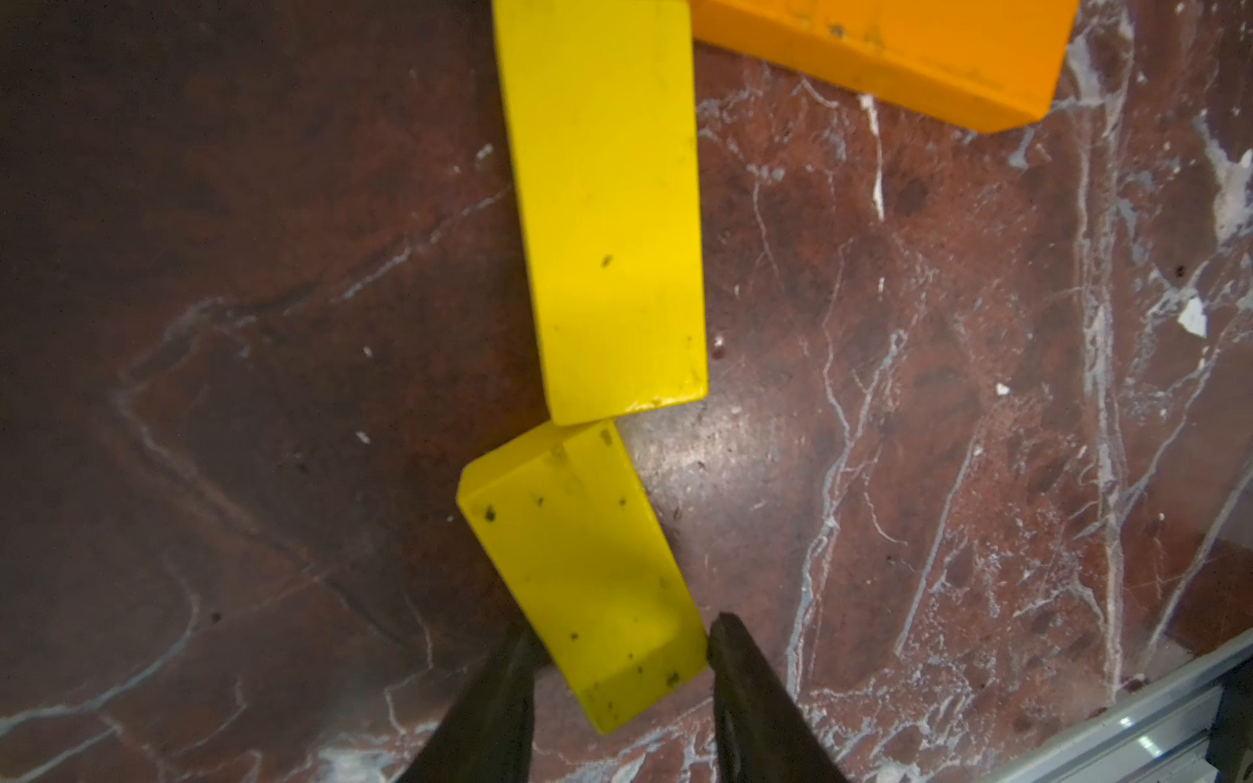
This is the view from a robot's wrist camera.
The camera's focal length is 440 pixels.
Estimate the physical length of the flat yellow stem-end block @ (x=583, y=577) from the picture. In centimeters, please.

Somewhere around 6 cm.

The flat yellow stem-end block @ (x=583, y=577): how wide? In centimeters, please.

I'd put it at 3 cm.

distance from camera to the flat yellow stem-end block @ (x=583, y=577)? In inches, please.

3 in from the camera.

